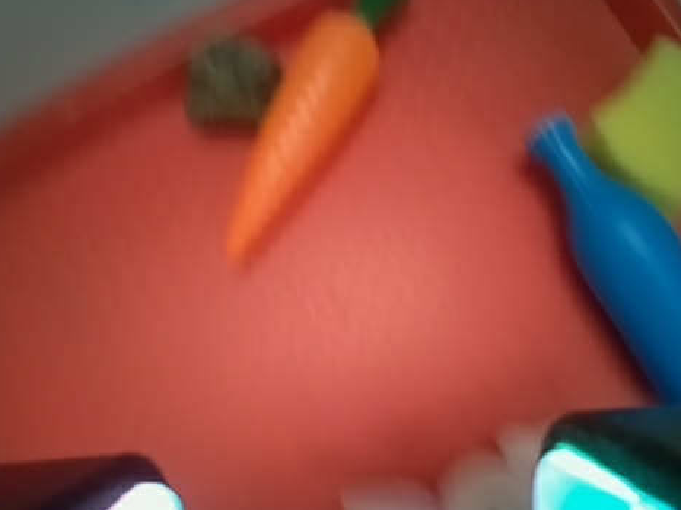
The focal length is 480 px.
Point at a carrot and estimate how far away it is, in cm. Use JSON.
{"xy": [330, 79], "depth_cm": 16.8}
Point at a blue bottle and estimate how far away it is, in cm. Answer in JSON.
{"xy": [639, 268], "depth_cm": 15.5}
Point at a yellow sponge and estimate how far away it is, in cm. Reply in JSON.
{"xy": [648, 137], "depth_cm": 15.7}
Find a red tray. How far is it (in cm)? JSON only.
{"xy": [417, 315], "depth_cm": 18.0}
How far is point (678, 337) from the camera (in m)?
0.153
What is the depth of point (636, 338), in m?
0.162
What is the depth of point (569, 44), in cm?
19.3
